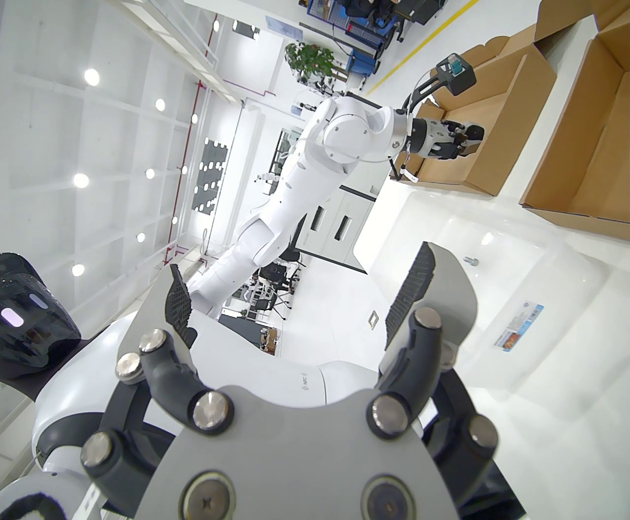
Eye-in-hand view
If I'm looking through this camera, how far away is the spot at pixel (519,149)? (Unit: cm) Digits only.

35.1

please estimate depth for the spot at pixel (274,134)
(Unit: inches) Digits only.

211.5

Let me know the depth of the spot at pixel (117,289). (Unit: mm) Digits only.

4759

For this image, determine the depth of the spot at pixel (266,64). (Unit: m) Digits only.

4.931

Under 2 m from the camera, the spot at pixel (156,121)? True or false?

False

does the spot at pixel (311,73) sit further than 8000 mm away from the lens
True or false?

False

